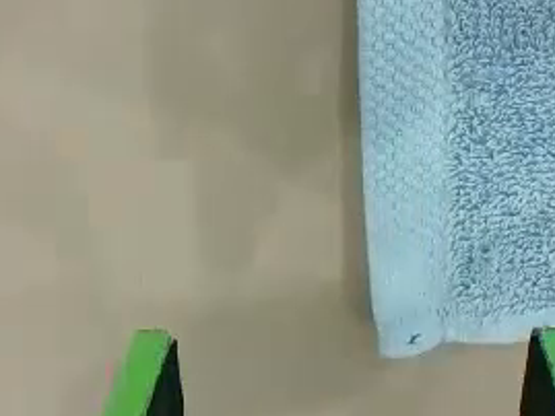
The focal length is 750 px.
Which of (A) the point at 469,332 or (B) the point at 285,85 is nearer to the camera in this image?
(B) the point at 285,85

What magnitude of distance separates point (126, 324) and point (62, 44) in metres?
0.07

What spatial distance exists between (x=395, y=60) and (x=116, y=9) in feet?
0.19

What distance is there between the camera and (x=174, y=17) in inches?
5.75

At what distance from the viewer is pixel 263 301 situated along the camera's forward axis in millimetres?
172

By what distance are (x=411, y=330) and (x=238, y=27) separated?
3.15 inches

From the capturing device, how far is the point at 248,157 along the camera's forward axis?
0.16 meters

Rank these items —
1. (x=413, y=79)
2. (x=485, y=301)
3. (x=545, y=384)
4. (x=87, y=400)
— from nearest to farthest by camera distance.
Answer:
(x=545, y=384)
(x=413, y=79)
(x=485, y=301)
(x=87, y=400)

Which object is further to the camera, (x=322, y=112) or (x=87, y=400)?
(x=87, y=400)

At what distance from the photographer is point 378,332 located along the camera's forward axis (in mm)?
172

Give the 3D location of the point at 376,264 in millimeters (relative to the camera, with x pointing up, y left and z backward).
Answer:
(-13, -22, -165)

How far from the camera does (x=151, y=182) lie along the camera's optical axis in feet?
0.53

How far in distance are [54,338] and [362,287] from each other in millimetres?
78

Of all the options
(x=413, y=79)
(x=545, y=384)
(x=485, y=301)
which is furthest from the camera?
(x=485, y=301)

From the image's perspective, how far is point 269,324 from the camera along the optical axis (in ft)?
0.57

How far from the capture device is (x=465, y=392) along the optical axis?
0.18m

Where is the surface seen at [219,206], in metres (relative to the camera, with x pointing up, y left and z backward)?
(0.000, 0.013, -0.163)

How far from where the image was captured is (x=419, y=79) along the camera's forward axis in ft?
0.48

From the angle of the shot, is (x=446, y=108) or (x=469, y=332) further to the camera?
(x=469, y=332)

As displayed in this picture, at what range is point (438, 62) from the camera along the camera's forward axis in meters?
0.15

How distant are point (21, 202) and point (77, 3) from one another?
0.160ft

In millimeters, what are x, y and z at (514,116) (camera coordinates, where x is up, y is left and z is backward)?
(19, -49, -149)

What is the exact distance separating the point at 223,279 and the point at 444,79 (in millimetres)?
67
